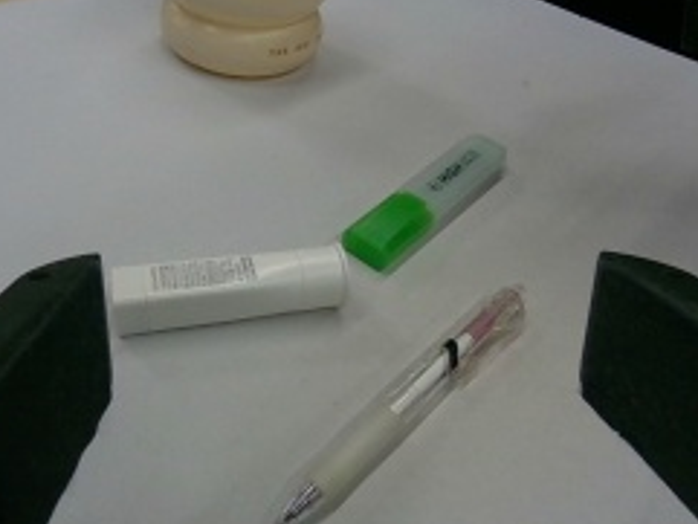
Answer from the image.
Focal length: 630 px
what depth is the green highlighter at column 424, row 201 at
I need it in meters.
Looks like 0.298 meters.
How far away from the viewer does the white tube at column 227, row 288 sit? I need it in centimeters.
Roughly 22.8 centimeters from the viewpoint.
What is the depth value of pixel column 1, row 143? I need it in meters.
The camera is 0.293 meters from pixel column 1, row 143.
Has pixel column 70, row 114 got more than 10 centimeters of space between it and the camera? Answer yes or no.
yes
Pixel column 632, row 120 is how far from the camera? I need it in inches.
Around 16.7 inches.
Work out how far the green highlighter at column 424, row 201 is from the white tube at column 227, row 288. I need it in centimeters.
I'd say 11.3 centimeters.
